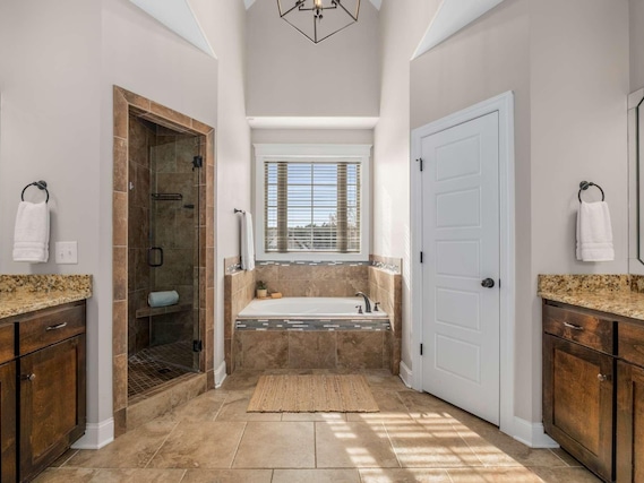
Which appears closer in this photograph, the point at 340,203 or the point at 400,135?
the point at 400,135

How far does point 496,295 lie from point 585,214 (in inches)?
27.8

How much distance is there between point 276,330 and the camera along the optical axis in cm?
351

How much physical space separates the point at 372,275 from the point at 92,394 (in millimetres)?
3042

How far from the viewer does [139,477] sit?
191cm

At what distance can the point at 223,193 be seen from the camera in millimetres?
3314

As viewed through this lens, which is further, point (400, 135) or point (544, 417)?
point (400, 135)

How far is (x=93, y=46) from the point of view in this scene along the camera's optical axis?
2.15 m

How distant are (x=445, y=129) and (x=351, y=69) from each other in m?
2.07

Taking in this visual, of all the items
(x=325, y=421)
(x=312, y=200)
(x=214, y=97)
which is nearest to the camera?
(x=325, y=421)

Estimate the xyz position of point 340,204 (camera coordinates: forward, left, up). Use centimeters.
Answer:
(483, -24, 49)

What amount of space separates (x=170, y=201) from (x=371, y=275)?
2.45 meters

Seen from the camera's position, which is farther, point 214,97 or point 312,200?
point 312,200

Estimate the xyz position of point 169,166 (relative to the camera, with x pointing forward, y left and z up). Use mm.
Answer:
(3909, 1640, 800)

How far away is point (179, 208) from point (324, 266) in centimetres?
188

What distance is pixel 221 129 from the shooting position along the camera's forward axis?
3249mm

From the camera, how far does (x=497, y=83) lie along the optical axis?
2.41 m

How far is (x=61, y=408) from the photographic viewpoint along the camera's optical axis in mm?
1954

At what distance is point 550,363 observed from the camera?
7.08 feet

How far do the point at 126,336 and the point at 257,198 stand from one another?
2.72 meters

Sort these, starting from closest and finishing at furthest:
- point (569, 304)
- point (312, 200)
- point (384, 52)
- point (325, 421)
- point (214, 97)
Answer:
point (569, 304) < point (325, 421) < point (214, 97) < point (384, 52) < point (312, 200)

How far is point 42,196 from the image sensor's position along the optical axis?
2.18 metres

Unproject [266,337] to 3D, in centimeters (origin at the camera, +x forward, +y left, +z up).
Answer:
(349, 53, -92)
